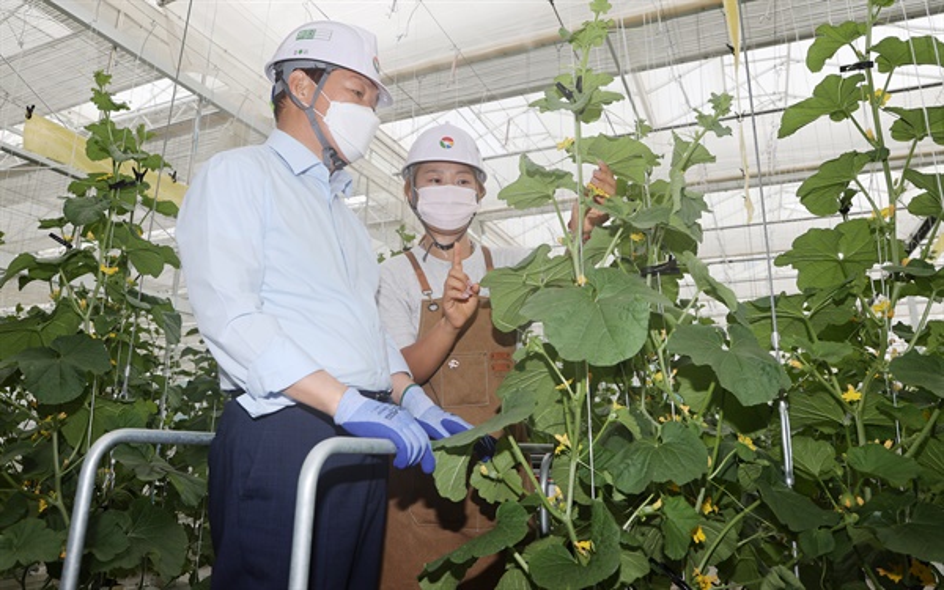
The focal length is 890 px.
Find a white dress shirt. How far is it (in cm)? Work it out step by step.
Position in the image: (280, 276)
Endpoints: (236, 150), (350, 386)
Apparent size = √((350 - 236)² + (386 - 150)²) = 262 px
True size ≈ 50.2 cm
Distance = focal length × true size / apparent size = 890 × 50.2 / 262 = 170.5 cm
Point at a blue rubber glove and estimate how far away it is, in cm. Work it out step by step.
Position in the image: (386, 428)
Endpoints: (342, 398), (435, 460)
Apparent size = √((435 - 342)² + (460 - 398)²) = 112 px
True size ≈ 19.6 cm
Distance = focal length × true size / apparent size = 890 × 19.6 / 112 = 155.8 cm
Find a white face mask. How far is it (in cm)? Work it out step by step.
Position in the image: (447, 206)
Endpoints: (417, 203), (477, 208)
Apparent size = √((477 - 417)² + (208 - 203)²) = 60 px
True size ≈ 16.6 cm
Distance = focal length × true size / apparent size = 890 × 16.6 / 60 = 246.2 cm
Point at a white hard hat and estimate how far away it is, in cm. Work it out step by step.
Position in the image: (332, 52)
Endpoints: (282, 41), (379, 63)
Apparent size = √((379 - 282)² + (63 - 41)²) = 99 px
True size ≈ 21.0 cm
Distance = focal length × true size / apparent size = 890 × 21.0 / 99 = 188.8 cm
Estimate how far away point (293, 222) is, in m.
1.752
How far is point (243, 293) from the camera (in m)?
1.610
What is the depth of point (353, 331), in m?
1.749
